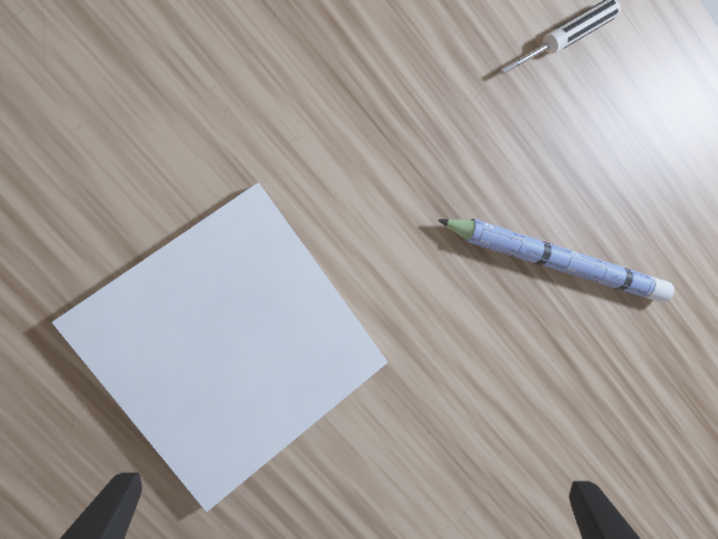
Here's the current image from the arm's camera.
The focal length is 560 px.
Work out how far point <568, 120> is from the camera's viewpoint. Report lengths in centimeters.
31.4 cm.
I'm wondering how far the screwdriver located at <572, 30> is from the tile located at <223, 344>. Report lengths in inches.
9.7 in.
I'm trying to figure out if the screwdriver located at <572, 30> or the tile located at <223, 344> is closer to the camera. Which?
The tile.
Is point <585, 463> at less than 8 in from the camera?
No.
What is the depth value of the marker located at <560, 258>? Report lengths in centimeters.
29.6 cm.
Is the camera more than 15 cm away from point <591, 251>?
Yes.
